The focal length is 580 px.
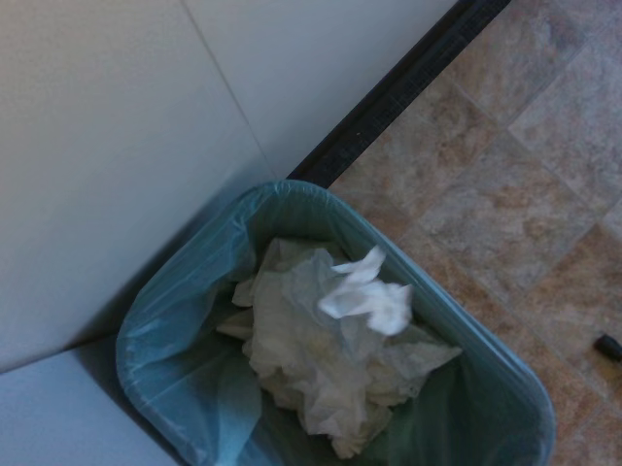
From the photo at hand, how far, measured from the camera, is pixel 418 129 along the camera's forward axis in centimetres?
90.9

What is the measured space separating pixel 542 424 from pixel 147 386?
354mm

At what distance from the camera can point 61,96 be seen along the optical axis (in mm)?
227

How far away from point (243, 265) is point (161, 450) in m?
0.199

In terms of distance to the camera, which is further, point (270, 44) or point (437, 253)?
point (437, 253)

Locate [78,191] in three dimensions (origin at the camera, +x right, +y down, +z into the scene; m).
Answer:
(-0.124, -0.023, 0.303)

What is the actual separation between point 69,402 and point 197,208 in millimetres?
192

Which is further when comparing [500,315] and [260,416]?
[500,315]

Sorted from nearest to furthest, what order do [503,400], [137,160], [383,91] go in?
[137,160] < [503,400] < [383,91]

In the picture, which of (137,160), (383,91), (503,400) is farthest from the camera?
(383,91)

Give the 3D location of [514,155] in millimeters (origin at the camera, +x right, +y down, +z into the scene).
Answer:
(304, -125, 912)

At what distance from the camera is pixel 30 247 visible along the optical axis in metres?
0.311

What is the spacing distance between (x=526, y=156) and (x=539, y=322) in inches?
10.17

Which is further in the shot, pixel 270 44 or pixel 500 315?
pixel 500 315

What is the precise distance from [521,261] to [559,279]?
0.210ft

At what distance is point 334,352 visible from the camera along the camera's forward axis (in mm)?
673

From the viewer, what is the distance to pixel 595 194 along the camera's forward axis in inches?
35.92

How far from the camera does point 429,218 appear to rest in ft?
2.975

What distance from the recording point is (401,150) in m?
0.908

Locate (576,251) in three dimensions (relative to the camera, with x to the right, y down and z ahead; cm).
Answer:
(39.9, 2.4, 91.0)

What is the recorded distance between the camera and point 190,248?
52.8cm

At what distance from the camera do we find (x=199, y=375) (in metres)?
0.627

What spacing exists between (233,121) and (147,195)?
0.081 metres
